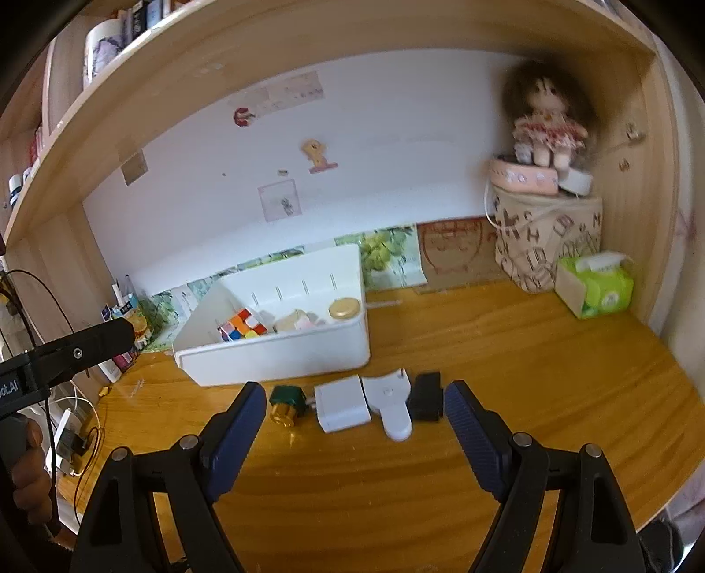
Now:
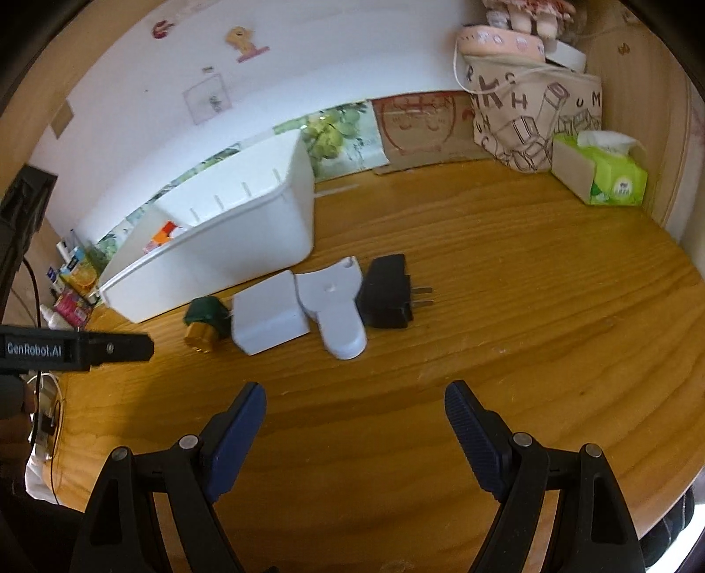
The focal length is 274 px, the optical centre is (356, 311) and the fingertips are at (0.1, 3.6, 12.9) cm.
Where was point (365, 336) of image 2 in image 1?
[411, 426]
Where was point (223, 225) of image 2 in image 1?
[309, 336]
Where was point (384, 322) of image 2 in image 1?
[425, 417]
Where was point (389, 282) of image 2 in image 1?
[429, 391]
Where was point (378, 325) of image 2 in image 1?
[420, 419]
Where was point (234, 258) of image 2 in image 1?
[311, 359]
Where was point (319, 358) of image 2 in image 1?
[378, 438]
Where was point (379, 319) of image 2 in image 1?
[421, 416]
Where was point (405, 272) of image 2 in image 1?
[441, 385]
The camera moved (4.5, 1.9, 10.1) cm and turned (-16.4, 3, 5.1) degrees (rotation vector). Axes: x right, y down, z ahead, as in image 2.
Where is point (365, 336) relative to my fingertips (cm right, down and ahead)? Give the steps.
Match in image 1: (411, 426)
Lens distortion: too large to triangulate
Depth by eye ≈ 19.2 cm
Right of the camera = (x - centre x) * depth / focal length = (365 - 356) * 19.2 / 274 = 0.6 cm
Down from the camera = (y - centre y) * depth / focal length = (336 - 311) * 19.2 / 274 = 1.8 cm
Offset = (right, down, depth) - fingertips = (0.6, 1.8, 19.2) - (0.1, 3.6, 12.9) = (0.5, -1.8, 6.3) cm
Between the fingers? no
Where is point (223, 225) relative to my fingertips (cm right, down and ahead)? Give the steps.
Match in image 1: (309, 336)
Lens distortion: too large to triangulate
Depth by eye ≈ 21.1 cm
Right of the camera ≈ -11.7 cm
Down from the camera ≈ -7.5 cm
Offset = (right, down, depth) - fingertips = (-11.7, -7.5, 21.1) - (0.1, 3.6, 12.9) = (-11.8, -11.1, 8.2) cm
Between the fingers? no
